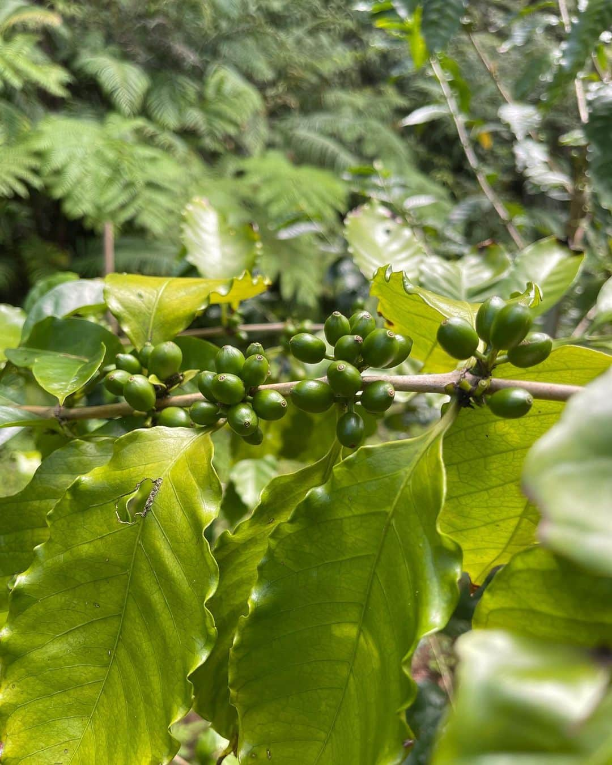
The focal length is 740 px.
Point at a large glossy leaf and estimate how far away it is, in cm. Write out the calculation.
Pixel: (242, 582)
Opposite edges: (200, 713), (336, 442)
Size in pixels = √((336 - 200)² + (713 - 442)²) = 303 px
Physical size ≈ 10.3 cm
Distance from the camera = focal length · physical size / size in pixels = 740 · 10.3 / 303 = 25.2 cm
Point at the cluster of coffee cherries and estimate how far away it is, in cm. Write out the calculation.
Pixel: (349, 370)
Opposite edges: (338, 439), (365, 310)
Size in pixels = √((365 - 338)² + (439 - 310)²) = 132 px
Physical size ≈ 4.4 cm
Distance from the camera = focal length · physical size / size in pixels = 740 · 4.4 / 132 = 24.7 cm
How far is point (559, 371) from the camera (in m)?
0.25
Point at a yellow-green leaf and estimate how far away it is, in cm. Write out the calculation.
Pixel: (170, 302)
Opposite edges: (110, 310), (266, 287)
Size in pixels = √((266 - 110)² + (310 - 287)²) = 158 px
Physical size ≈ 6.6 cm
Distance from the camera = focal length · physical size / size in pixels = 740 · 6.6 / 158 = 30.9 cm
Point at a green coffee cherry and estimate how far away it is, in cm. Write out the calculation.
Pixel: (488, 317)
Opposite edges: (480, 338), (496, 295)
Size in pixels = √((496 - 480)² + (338 - 295)²) = 46 px
Physical size ≈ 1.4 cm
Distance from the camera = focal length · physical size / size in pixels = 740 · 1.4 / 46 = 22.5 cm
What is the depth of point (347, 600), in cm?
21.6
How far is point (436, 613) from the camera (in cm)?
19.8
